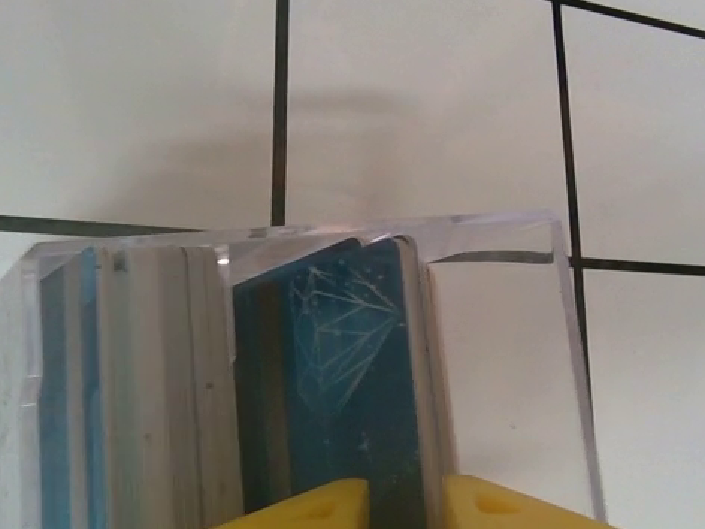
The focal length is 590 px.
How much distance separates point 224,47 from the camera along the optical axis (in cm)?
17.5

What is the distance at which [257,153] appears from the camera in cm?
17.1

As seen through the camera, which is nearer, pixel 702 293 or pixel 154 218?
pixel 154 218

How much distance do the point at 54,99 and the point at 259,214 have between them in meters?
0.059

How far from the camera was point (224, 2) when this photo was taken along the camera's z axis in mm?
178

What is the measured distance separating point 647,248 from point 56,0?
19.9 cm

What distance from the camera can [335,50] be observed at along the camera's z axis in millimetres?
185

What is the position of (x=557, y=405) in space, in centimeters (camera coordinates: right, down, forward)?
(6.5, 4.5, 18.0)

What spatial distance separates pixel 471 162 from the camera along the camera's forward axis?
0.190m

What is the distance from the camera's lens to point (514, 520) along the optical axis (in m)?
0.072

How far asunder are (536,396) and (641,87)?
0.417ft

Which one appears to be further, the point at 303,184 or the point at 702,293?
the point at 702,293

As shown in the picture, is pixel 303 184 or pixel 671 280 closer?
pixel 303 184

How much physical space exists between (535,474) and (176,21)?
0.554ft

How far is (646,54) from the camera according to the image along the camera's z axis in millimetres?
223

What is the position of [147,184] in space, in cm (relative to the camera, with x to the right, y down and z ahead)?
(-5.4, -2.1, 16.1)

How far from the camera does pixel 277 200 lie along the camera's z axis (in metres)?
0.169
